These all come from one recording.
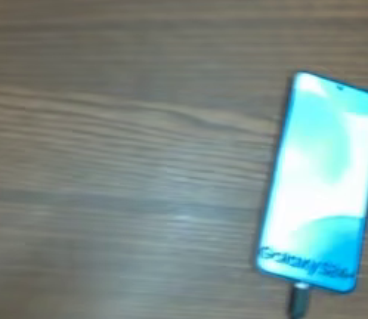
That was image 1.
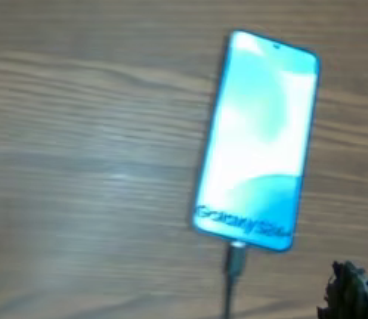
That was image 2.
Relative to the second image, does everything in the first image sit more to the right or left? Right
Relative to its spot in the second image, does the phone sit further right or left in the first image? Right
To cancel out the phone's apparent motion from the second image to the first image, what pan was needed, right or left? Right
